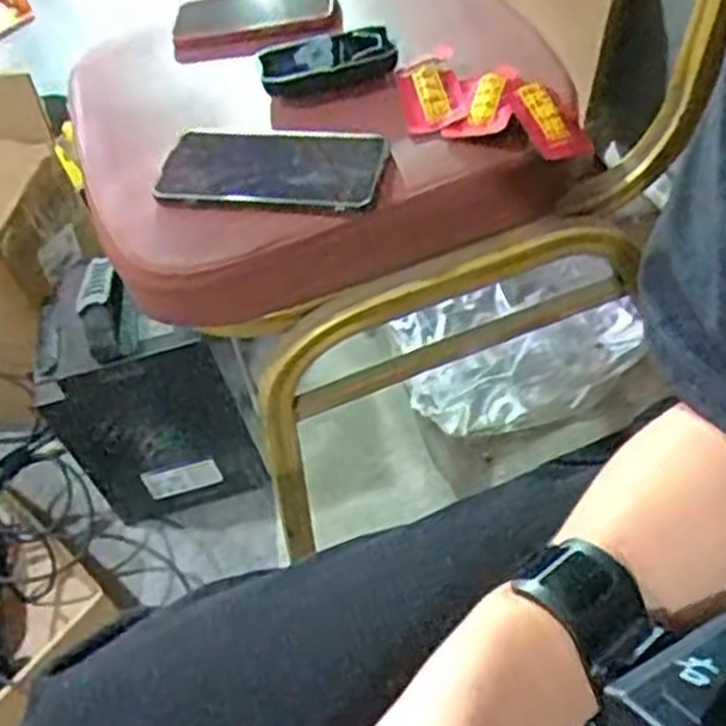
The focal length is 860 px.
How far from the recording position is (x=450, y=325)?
97.7 centimetres

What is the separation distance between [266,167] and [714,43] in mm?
285

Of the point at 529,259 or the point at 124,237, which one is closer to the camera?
the point at 124,237

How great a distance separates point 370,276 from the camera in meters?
0.578

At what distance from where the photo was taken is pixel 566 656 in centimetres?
29.7

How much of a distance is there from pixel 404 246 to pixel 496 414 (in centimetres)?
46.9

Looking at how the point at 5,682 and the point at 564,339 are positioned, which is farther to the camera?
the point at 564,339

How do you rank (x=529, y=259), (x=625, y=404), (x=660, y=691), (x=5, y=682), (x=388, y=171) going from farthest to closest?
1. (x=625, y=404)
2. (x=5, y=682)
3. (x=529, y=259)
4. (x=388, y=171)
5. (x=660, y=691)

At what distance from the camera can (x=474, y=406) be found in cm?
99.5

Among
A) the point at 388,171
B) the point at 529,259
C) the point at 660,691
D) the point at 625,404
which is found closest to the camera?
the point at 660,691

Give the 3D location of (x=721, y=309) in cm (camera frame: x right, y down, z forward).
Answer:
(14.8, -2.2, 35.1)

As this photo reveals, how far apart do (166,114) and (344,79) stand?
190 millimetres

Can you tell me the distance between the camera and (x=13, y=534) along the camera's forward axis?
2.997ft

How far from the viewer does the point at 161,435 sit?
899mm

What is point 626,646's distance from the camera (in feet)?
0.998

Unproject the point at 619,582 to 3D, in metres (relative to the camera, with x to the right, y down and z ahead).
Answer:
(0.093, 0.079, 0.312)

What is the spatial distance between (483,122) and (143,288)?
24.9 cm

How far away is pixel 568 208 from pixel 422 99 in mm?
133

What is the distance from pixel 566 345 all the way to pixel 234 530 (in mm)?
436

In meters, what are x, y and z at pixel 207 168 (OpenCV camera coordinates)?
(-0.102, -0.127, 0.558)

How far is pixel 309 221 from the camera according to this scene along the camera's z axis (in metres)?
0.539

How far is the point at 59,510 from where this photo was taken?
1.029m

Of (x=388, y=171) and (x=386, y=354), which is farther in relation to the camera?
(x=386, y=354)
